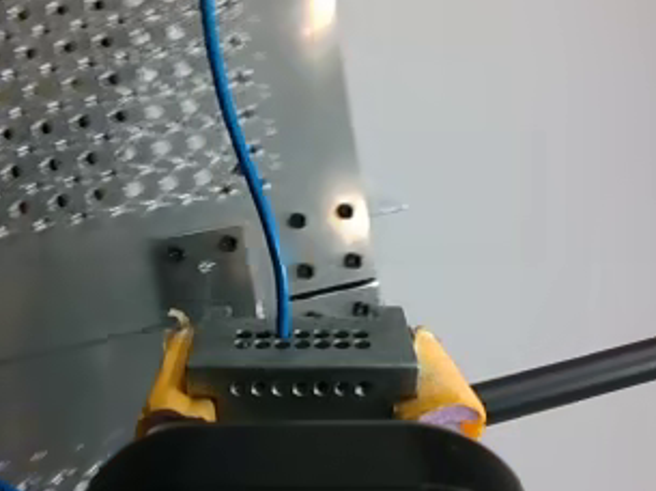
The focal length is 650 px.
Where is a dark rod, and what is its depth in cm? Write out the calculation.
Pixel: (607, 367)
Endpoints: (608, 350), (618, 388)
Apparent size = sqrt((618 - 608)**2 + (388 - 350)**2) = 39 px
Real size ~ 2.7 cm
Depth = focal length * real size / apparent size = 650 * 2.7 / 39 = 45.0 cm
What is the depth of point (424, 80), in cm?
42.7
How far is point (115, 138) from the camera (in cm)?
35.8
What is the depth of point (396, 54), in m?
0.42
